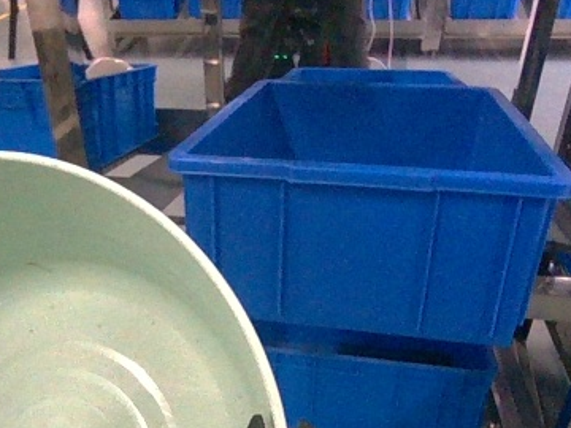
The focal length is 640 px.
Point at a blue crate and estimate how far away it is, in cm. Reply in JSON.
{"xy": [352, 206], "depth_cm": 56.6}
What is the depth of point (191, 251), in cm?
10.0
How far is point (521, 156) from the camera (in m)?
0.656
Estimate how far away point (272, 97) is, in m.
0.967
